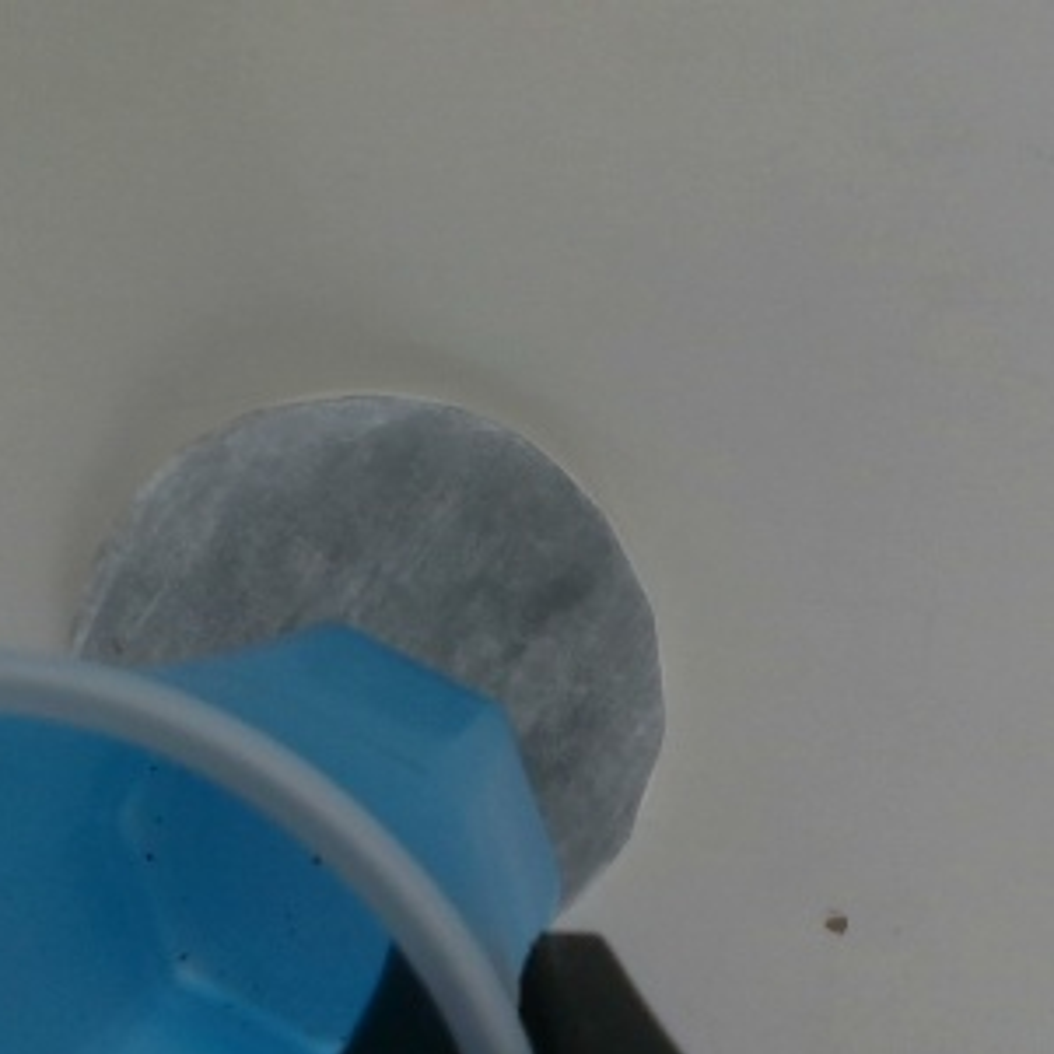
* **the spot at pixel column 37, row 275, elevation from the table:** 0 millimetres
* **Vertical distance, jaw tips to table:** 123 millimetres
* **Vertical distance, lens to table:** 237 millimetres
